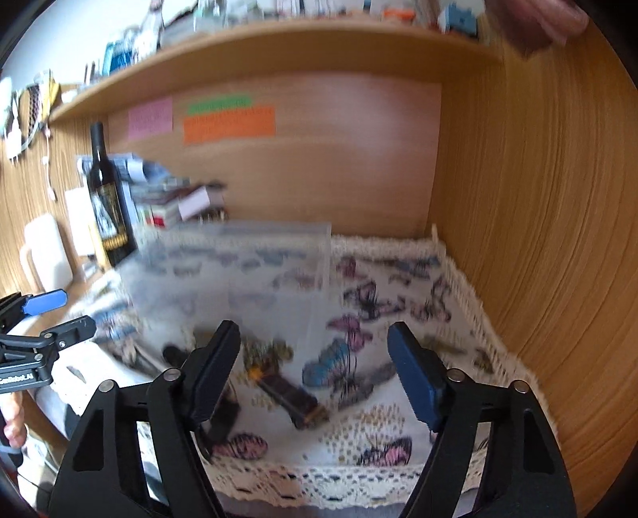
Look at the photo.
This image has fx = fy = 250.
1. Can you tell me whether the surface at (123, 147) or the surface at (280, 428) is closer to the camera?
I'd say the surface at (280, 428).
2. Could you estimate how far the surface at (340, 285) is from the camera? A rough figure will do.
That's 14 inches.
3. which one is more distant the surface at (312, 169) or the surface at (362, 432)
I'd go with the surface at (312, 169).
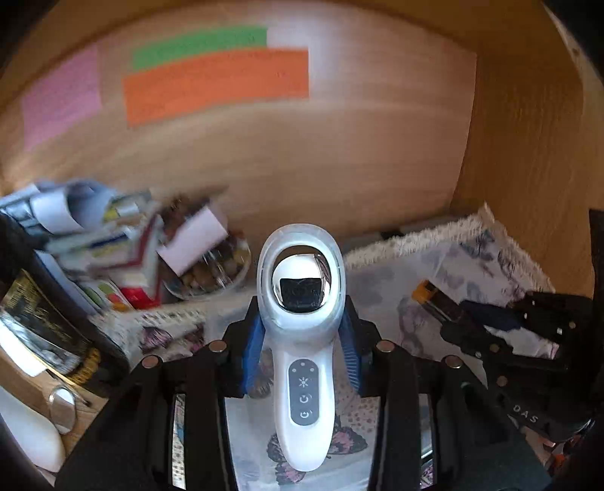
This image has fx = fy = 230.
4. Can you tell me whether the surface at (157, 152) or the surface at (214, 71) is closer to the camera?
I'd say the surface at (214, 71).
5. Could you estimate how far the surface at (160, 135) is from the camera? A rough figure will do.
That's 8 inches.
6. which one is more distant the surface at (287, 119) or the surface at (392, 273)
I'd go with the surface at (392, 273).
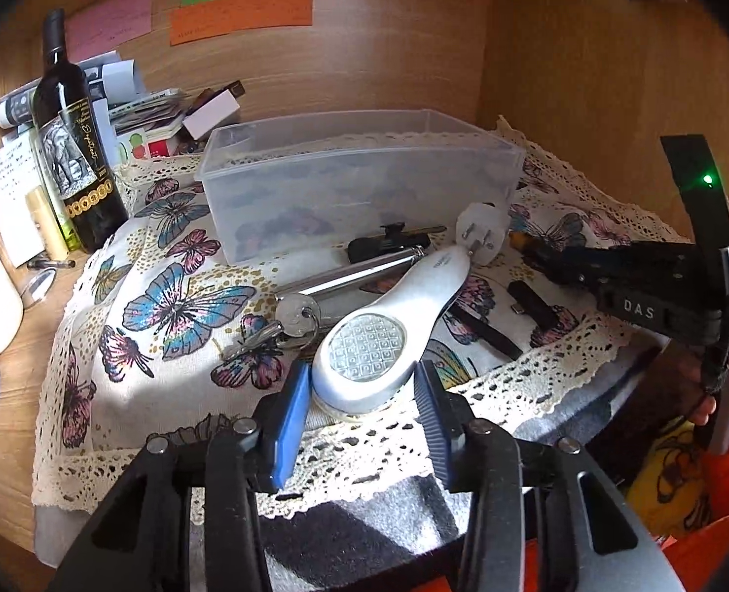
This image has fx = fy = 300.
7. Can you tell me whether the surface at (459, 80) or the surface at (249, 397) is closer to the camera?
I'd say the surface at (249, 397).
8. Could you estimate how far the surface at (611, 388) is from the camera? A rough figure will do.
That's 5 inches.
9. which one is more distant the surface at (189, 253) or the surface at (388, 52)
I'd go with the surface at (388, 52).
